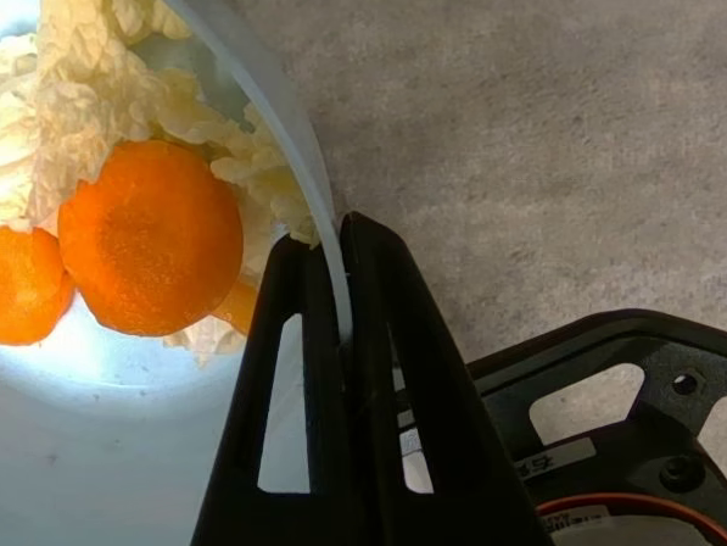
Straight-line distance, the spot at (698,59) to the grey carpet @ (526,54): 144 mm.
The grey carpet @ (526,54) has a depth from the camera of 690 mm.
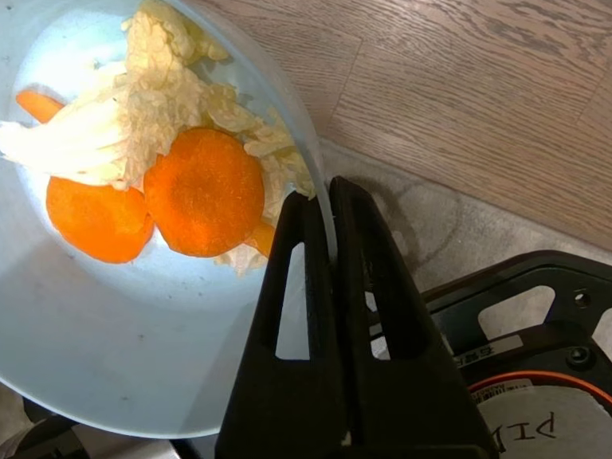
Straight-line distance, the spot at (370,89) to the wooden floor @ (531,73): 214 mm.
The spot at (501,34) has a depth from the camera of 674 mm.
